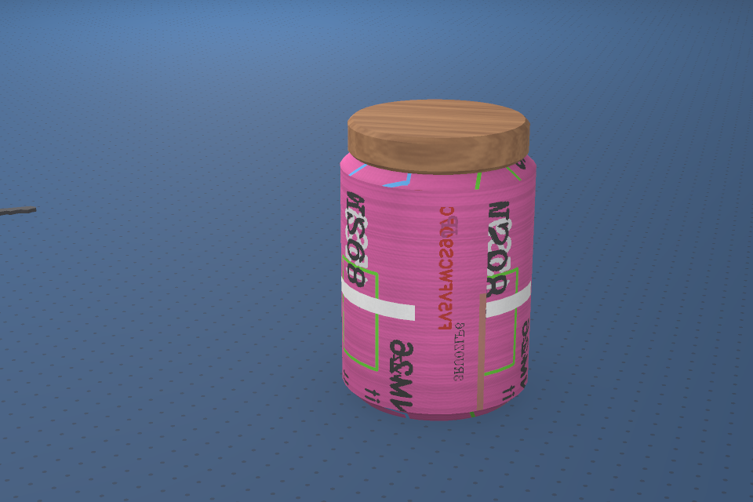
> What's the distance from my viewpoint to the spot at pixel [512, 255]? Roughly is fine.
52 centimetres
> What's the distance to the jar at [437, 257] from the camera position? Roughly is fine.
51 centimetres
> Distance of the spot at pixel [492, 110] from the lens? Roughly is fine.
54 centimetres
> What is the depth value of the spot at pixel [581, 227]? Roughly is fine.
79 centimetres
